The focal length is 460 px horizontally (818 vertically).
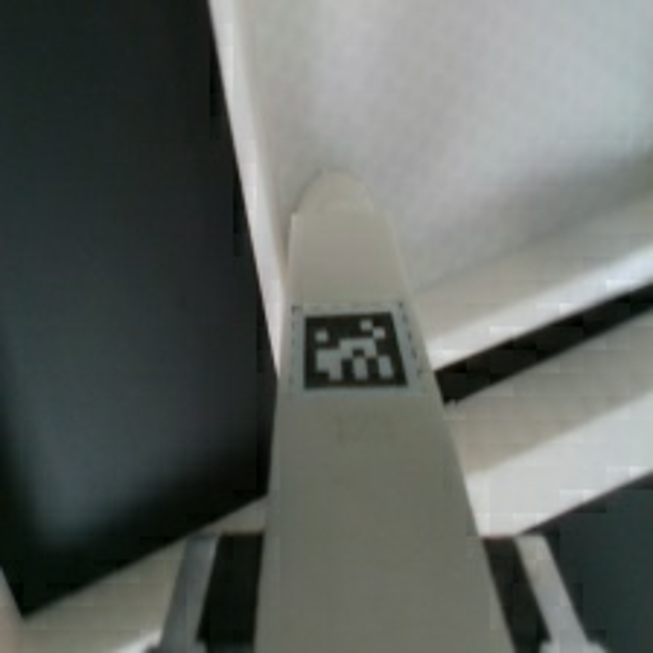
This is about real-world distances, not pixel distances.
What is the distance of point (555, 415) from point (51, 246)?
19.3cm

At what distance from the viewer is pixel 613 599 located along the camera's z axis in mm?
230

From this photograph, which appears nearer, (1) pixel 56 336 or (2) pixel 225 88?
(2) pixel 225 88

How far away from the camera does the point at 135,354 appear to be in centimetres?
18.2

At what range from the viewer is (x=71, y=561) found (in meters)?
0.203

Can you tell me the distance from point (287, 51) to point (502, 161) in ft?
0.272

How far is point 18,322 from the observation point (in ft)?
0.578

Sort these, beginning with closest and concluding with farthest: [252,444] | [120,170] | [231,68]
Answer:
[231,68], [120,170], [252,444]

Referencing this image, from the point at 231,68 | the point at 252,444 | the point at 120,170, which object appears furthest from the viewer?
the point at 252,444

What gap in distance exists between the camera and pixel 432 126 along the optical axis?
16.8 cm

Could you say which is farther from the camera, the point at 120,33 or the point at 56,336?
the point at 56,336

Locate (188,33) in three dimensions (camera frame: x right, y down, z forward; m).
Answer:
(-0.048, -0.055, 0.156)

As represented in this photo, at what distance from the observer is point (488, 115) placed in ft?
0.552

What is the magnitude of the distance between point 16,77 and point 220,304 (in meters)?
0.080

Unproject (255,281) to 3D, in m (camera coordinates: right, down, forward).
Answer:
(-0.030, -0.009, 0.178)

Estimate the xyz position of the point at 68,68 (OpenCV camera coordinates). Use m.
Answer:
(-0.089, -0.048, 0.157)

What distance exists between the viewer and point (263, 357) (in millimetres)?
186

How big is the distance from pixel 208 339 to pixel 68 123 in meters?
0.064

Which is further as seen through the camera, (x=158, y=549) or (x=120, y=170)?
(x=158, y=549)

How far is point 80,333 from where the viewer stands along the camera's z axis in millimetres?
179

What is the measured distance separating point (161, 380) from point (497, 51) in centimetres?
14.5

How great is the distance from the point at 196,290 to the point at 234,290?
0.014m

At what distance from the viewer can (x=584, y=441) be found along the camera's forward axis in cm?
17.8
